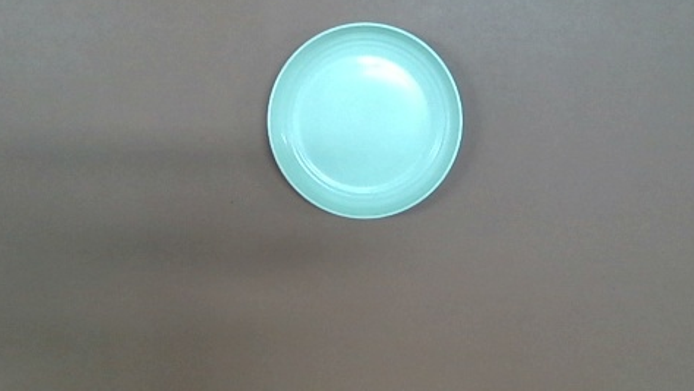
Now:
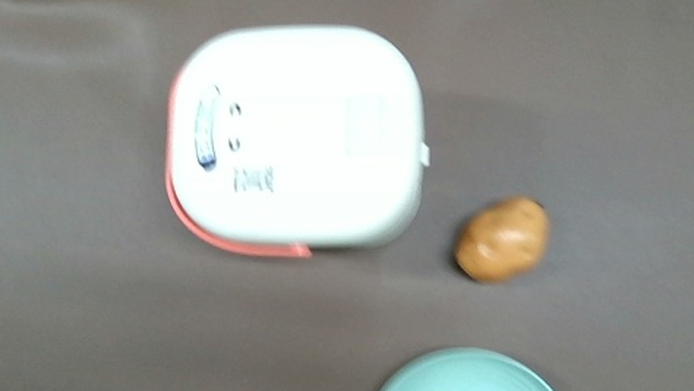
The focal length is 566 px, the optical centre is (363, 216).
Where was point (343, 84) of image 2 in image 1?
out of view
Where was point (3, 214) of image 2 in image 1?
out of view
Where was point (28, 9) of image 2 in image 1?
out of view
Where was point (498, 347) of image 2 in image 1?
[387, 22]
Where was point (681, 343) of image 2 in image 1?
[557, 0]
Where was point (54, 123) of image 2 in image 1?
out of view
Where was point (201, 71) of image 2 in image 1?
out of view
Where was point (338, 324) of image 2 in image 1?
[231, 15]
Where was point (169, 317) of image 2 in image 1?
[59, 27]
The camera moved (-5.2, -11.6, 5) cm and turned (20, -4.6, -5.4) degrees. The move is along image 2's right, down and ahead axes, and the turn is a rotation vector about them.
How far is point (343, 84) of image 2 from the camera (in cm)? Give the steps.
Match in image 1: out of view, so can't triangulate
Depth by eye ≈ 39.9 cm
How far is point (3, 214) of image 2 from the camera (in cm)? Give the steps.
Match in image 1: out of view, so can't triangulate
Depth by eye ≈ 62.9 cm
